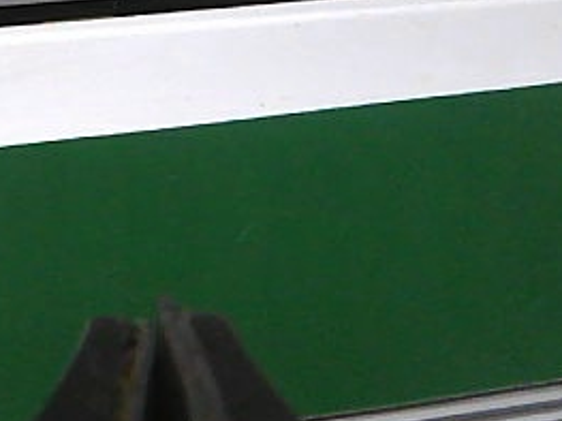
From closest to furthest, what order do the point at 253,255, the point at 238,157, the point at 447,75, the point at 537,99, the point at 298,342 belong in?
1. the point at 298,342
2. the point at 253,255
3. the point at 238,157
4. the point at 537,99
5. the point at 447,75

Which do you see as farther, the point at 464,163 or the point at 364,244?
the point at 464,163

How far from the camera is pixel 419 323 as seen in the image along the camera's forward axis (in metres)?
0.381

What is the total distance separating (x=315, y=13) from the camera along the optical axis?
63.0 centimetres

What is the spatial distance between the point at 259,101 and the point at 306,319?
0.215m

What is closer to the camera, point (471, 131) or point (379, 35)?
point (471, 131)

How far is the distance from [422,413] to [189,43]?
0.306 metres

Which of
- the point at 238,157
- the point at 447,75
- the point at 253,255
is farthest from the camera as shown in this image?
the point at 447,75

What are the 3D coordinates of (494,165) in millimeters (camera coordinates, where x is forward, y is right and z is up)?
(442, 86, 19)

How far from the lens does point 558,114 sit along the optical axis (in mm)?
468

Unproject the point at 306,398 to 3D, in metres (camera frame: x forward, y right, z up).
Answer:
(0.355, 0.008, -0.062)

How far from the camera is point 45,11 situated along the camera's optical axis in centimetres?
60.6

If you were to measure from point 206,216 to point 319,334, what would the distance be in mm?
68

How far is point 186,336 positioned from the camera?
11.2 centimetres

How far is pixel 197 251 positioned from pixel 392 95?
0.723ft

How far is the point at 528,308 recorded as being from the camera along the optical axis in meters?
0.390

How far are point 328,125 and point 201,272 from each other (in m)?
0.100

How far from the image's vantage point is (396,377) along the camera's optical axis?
0.364 m

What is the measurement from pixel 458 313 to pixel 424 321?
0.043 feet

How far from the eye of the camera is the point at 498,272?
0.401m

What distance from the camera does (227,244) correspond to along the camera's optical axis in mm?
399

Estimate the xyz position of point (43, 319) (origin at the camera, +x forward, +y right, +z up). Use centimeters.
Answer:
(36.6, -8.4, -3.9)

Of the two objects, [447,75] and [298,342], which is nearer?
[298,342]
